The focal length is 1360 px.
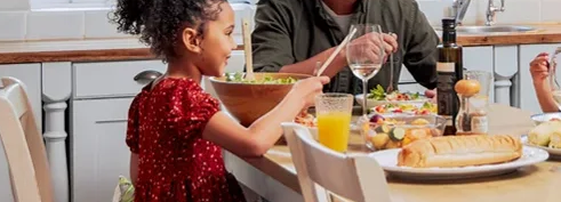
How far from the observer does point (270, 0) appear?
3618 millimetres

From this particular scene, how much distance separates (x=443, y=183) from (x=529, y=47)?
8.61 feet

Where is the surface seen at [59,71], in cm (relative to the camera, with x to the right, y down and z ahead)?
(-68, -9, 426)

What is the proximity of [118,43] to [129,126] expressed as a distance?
180 cm

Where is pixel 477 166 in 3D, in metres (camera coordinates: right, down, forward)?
(0.33, 0.11, 2.26)

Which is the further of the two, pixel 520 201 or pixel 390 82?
pixel 390 82

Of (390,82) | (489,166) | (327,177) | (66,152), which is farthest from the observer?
(66,152)

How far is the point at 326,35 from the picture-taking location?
3587 millimetres

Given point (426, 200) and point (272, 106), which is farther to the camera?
point (272, 106)

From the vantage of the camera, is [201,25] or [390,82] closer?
[201,25]

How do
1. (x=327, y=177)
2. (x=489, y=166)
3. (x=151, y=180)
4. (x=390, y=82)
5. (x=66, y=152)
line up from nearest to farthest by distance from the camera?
(x=327, y=177) < (x=489, y=166) < (x=151, y=180) < (x=390, y=82) < (x=66, y=152)

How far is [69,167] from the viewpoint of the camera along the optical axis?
4.35 meters

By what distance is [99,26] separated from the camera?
4.85 m

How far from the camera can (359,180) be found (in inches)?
66.7

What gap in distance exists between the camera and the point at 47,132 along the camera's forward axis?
427cm

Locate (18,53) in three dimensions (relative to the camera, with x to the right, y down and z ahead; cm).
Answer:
(-80, -15, 420)

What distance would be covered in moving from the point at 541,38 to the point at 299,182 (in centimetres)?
283

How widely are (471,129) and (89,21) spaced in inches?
97.0

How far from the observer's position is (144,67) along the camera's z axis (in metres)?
4.33

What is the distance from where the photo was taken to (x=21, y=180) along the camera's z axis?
249cm

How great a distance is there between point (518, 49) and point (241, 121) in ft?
6.96

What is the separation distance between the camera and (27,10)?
4773 millimetres

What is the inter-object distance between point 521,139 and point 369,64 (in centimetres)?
39
